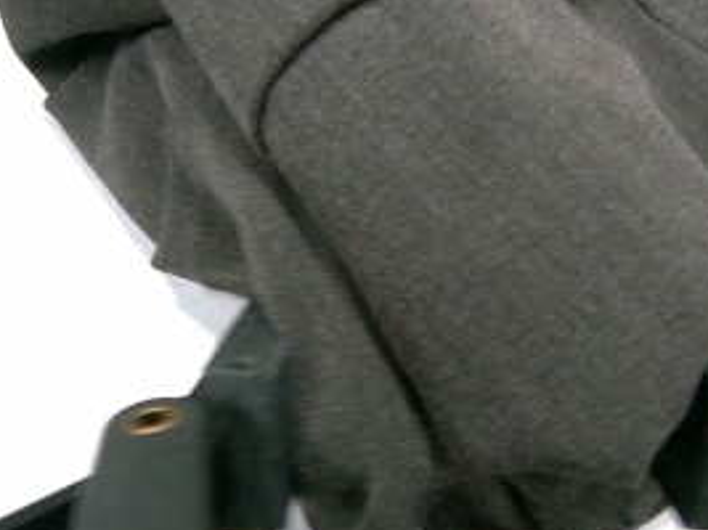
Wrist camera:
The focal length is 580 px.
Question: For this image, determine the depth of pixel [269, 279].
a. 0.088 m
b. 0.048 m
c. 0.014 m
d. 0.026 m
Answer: a

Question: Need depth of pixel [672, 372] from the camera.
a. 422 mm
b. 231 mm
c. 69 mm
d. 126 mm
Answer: c

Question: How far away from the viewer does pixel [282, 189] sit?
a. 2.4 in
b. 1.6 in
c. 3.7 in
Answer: c

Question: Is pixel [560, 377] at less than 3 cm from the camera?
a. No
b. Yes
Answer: a

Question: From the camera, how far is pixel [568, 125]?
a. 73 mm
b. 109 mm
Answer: a

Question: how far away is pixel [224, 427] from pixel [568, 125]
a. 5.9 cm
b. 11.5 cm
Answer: a

